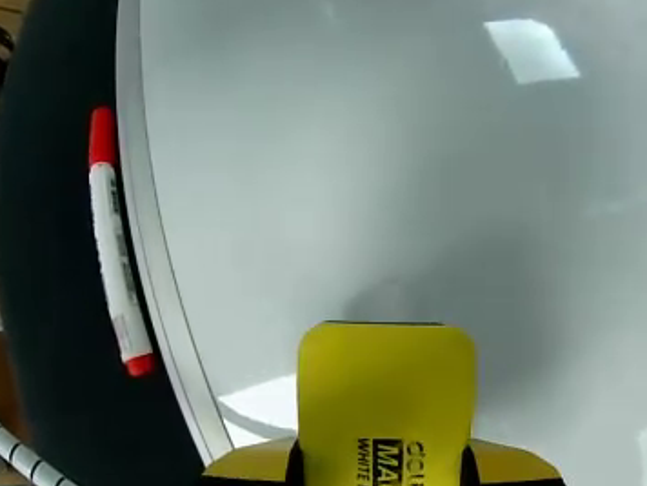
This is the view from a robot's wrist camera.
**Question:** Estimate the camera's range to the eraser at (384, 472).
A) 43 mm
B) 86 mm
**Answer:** B

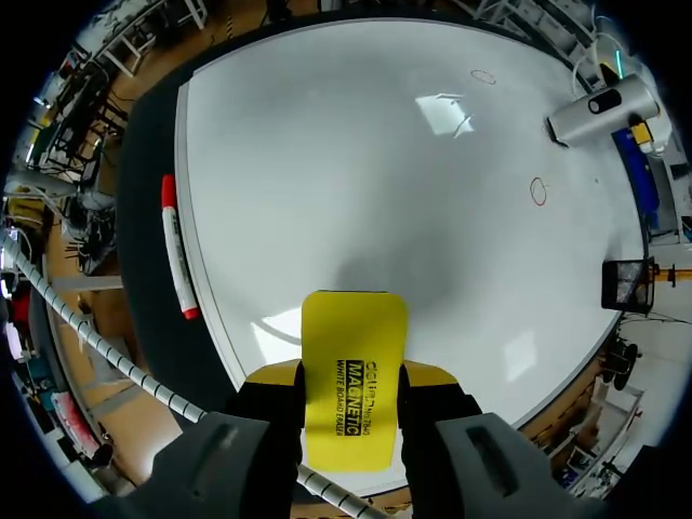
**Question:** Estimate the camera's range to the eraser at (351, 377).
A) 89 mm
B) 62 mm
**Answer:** A

